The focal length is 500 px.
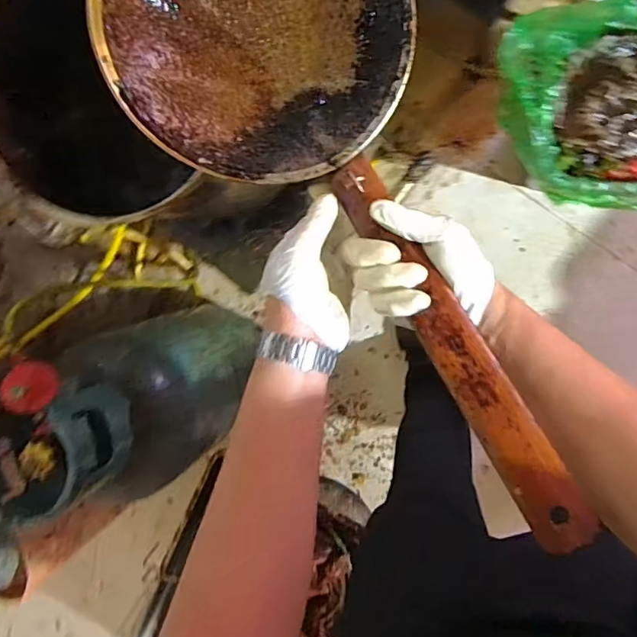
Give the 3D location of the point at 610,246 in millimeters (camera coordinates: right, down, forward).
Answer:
(717, -178, 1129)

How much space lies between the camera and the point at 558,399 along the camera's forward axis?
1.178ft

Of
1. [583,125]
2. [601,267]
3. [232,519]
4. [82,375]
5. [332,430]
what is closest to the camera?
[232,519]

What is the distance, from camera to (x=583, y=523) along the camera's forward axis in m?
0.33

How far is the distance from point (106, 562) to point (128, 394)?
0.84 metres

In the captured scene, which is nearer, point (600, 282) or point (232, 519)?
point (232, 519)

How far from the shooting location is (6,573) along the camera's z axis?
1.01m

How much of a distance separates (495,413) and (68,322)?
1008 mm

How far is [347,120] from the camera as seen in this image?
45.0 cm

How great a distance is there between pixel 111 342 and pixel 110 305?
11.65 inches

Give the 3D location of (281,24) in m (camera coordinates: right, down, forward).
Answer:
(-0.036, -0.291, 0.465)

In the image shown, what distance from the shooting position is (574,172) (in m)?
0.75

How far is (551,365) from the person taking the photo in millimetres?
360

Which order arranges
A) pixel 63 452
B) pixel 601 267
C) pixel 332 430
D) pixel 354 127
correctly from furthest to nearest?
pixel 332 430, pixel 601 267, pixel 63 452, pixel 354 127

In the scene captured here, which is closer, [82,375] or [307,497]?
[307,497]

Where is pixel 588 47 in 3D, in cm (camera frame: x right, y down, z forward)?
(44.1, -44.4, 71.3)

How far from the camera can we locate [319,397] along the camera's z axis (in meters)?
0.41

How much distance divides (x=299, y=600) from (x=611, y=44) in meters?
0.85

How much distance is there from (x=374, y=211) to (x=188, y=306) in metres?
1.08

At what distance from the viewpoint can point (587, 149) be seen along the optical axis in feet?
2.43

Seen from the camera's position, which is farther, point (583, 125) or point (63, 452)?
point (63, 452)

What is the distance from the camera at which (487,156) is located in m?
1.16

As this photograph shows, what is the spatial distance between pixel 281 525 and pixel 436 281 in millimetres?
209
